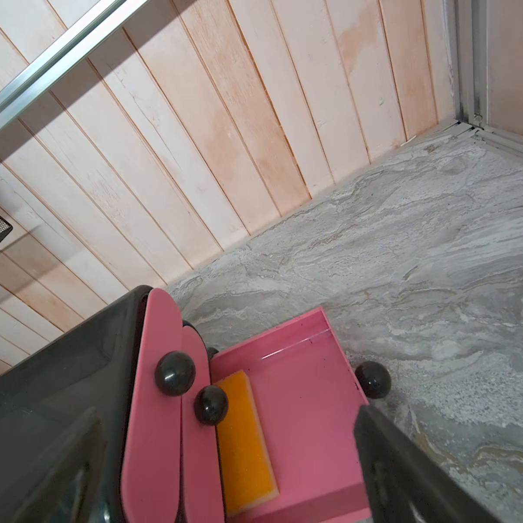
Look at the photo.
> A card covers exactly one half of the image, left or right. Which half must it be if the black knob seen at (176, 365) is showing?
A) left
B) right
B)
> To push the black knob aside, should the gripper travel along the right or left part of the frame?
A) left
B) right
A)
